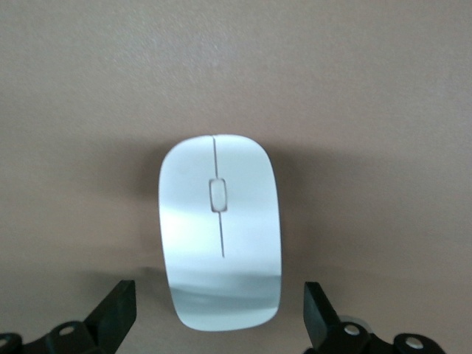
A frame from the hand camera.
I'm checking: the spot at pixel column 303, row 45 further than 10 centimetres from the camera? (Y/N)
Y.
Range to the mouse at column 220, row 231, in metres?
0.139 metres.
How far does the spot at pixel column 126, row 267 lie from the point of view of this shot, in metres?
0.163 metres.
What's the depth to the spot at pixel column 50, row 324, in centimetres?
16.8 centimetres.
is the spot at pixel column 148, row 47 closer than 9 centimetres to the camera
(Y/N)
N.
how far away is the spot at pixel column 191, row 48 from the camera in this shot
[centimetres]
13.8 centimetres.
